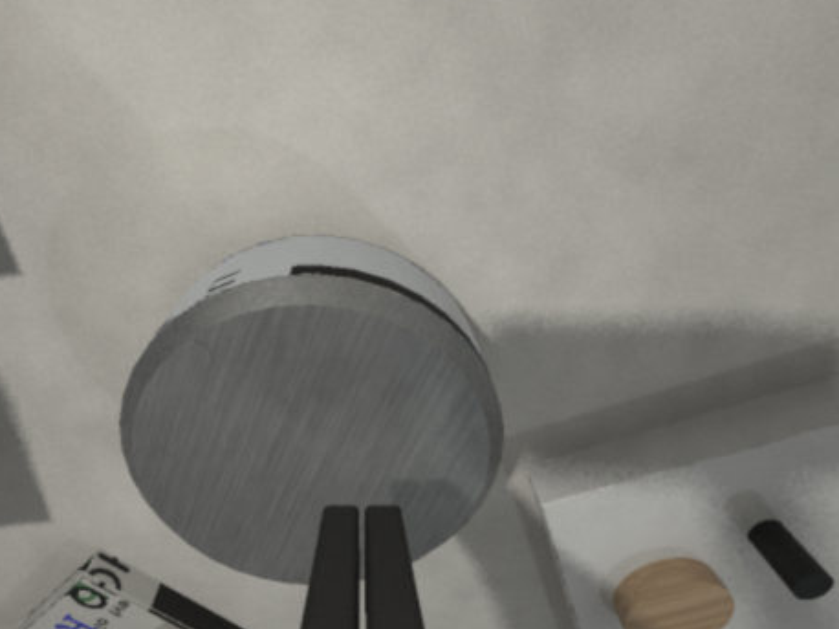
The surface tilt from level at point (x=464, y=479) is 0°.
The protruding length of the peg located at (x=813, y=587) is 1.8 centimetres.
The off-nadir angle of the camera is 26°.
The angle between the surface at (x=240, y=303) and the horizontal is 44°.
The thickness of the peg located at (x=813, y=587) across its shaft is 1.0 centimetres.
